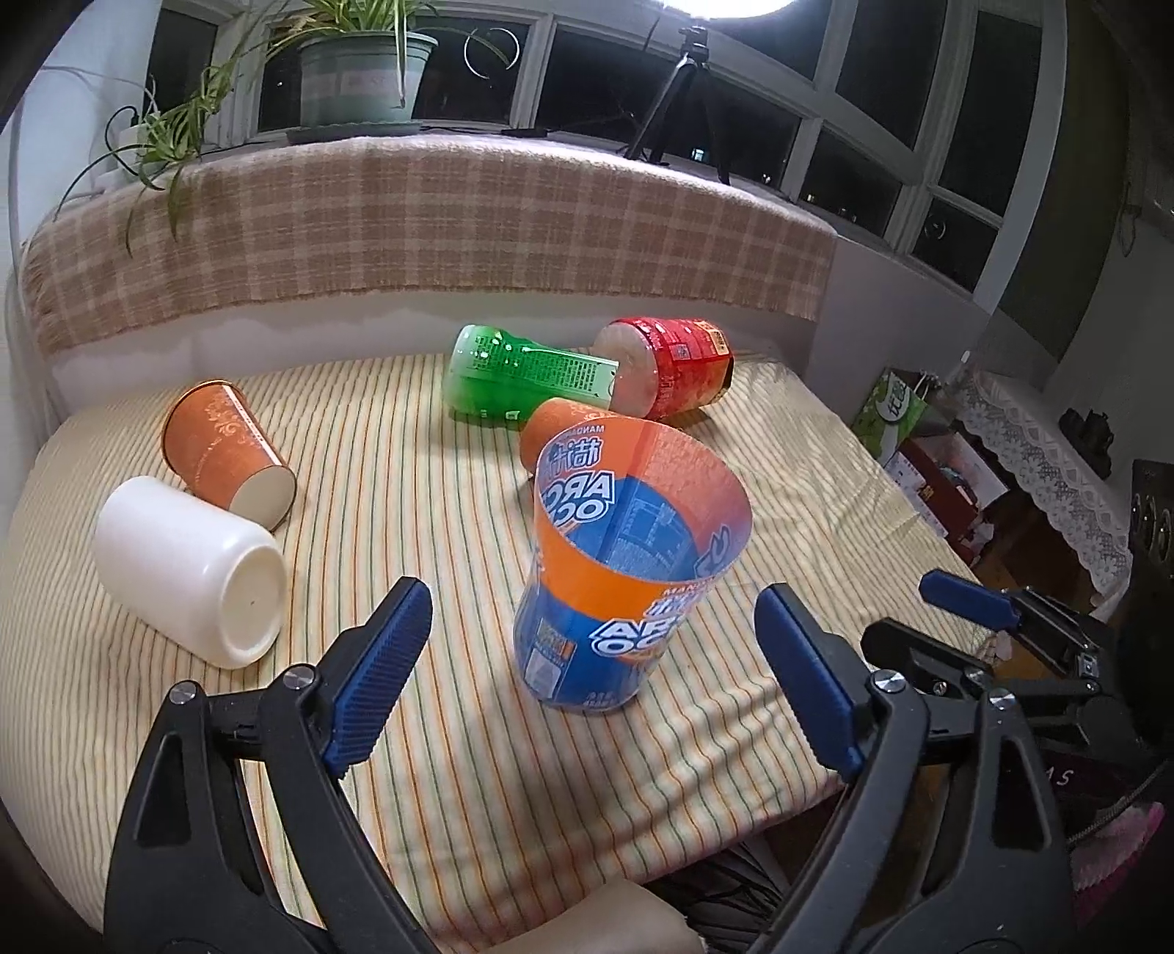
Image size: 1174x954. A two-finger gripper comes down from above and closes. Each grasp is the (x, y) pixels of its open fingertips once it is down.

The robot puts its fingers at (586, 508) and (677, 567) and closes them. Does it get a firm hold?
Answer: No

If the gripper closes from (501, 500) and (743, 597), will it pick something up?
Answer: Yes

